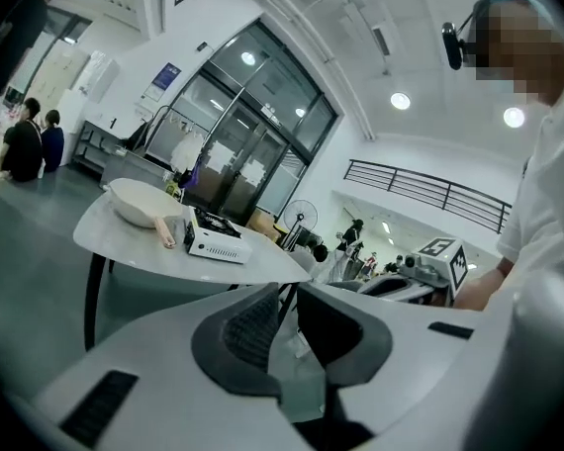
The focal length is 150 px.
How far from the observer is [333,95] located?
3096 mm

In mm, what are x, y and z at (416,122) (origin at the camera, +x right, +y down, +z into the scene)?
(3596, -2707, 2551)

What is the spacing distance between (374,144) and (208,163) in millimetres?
4989

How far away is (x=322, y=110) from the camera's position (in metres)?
3.58

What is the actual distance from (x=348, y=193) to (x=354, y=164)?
1123 mm

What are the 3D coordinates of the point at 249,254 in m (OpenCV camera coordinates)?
(-0.143, 0.131, 0.659)

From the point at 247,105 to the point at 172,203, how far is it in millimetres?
3128

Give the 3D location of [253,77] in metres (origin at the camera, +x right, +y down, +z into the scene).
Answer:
(-0.670, -3.216, 2.350)

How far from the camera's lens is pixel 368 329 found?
4.7 centimetres

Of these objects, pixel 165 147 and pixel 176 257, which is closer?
pixel 176 257

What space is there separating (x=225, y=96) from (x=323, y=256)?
14.289 ft

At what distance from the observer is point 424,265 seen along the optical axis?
18.3cm

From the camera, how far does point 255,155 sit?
124.95 inches

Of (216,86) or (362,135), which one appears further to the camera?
(362,135)

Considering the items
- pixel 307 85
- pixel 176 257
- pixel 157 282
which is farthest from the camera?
pixel 307 85

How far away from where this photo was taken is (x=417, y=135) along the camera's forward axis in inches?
114.51

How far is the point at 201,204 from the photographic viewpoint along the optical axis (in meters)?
3.01

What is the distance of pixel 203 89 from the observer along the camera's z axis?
2.02 m

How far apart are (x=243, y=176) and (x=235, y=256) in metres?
2.98

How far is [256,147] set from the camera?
3104 millimetres

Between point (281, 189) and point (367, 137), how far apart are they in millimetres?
3632

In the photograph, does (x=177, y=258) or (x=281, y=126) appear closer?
(x=177, y=258)

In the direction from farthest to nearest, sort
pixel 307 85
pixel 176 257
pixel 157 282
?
1. pixel 307 85
2. pixel 157 282
3. pixel 176 257
